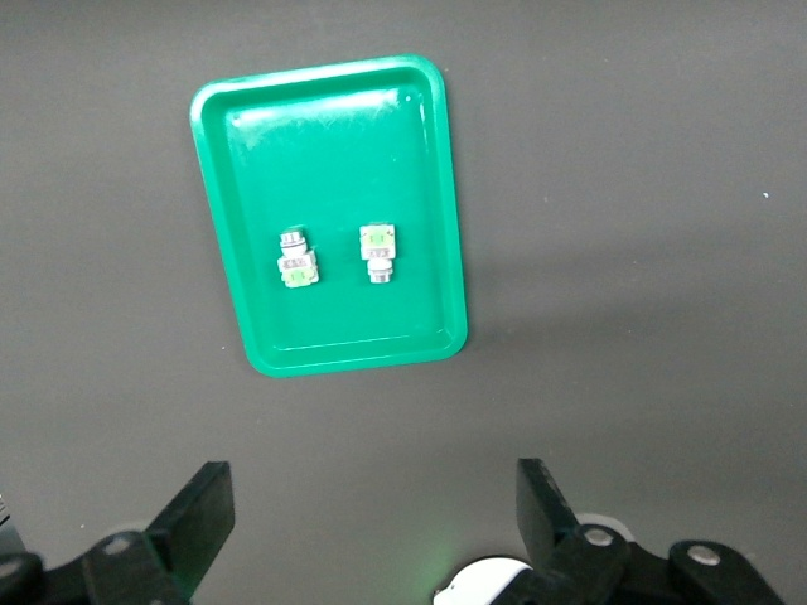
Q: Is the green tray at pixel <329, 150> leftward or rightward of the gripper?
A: left
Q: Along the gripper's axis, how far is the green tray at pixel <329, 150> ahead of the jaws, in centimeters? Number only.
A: 39.0
